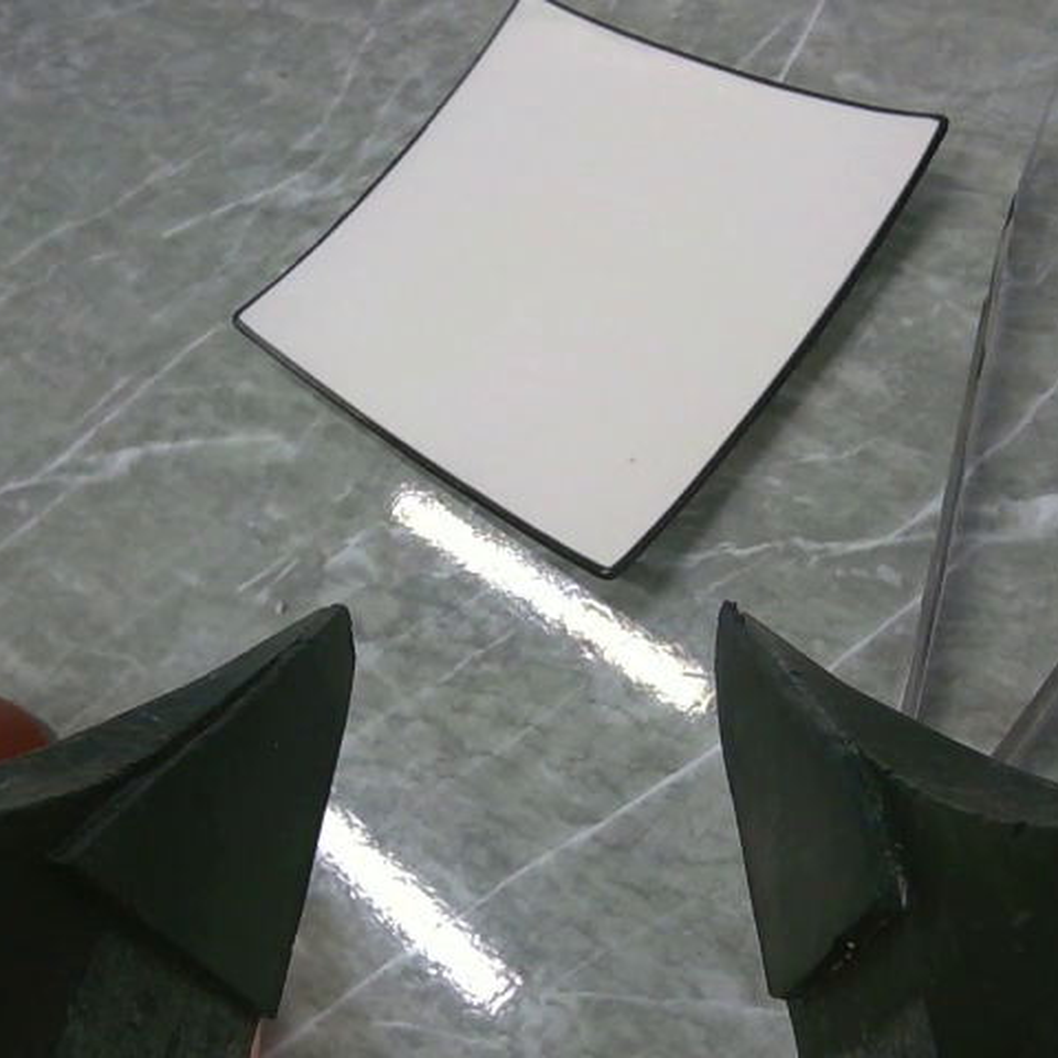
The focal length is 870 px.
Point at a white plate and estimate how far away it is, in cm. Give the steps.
Location: (574, 287)
Opposite edges: (422, 462), (719, 68)
Size in pixels = sqrt((719 - 422)^2 + (462 - 68)^2) = 493 px
Actual size: about 21.0 cm
Distance from the camera = focal length * actual size / size in pixels = 870 * 21.0 / 493 = 37.1 cm
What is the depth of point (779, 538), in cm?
30.5
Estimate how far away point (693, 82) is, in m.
0.367
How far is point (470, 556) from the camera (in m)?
0.334
